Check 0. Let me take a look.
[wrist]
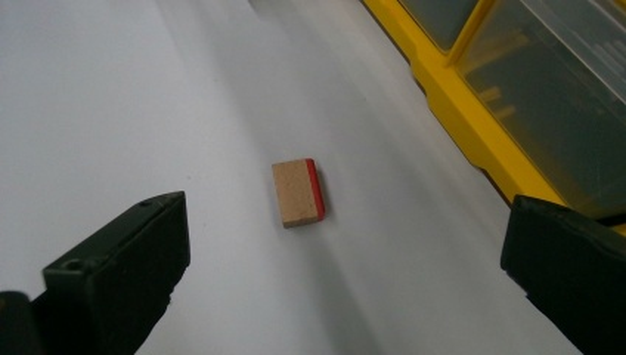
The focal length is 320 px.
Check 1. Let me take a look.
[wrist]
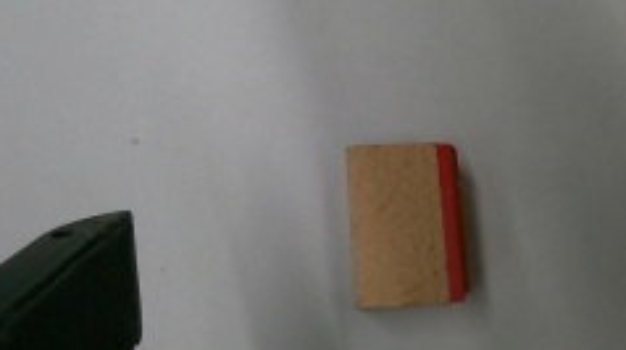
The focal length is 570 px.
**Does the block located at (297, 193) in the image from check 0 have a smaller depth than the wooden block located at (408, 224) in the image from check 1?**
No

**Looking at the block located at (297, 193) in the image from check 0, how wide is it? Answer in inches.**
Approximately 0.9 in

